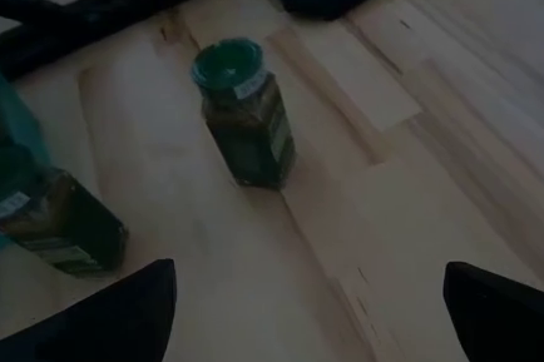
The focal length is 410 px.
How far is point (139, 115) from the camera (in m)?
0.40
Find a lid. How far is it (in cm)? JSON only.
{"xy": [4, 177], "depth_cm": 22.9}
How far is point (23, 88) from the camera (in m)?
0.47
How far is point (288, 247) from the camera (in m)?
0.29
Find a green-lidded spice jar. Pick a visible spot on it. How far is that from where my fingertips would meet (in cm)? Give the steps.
Where the fingertips would meet: at (318, 276), depth ≈ 10.9 cm
Green-lidded spice jar: at (243, 104), depth ≈ 24.4 cm
Ahead = object depth − fingertip depth = 24.4 − 10.9 = 13.5 cm
Right of the fingertips ≈ -3.2 cm
Down from the fingertips ≈ -8.0 cm
Distance = √(ahead² + right² + down²) = √(13.5² + (-3.2)² + (-8.0)²) = 16.0 cm
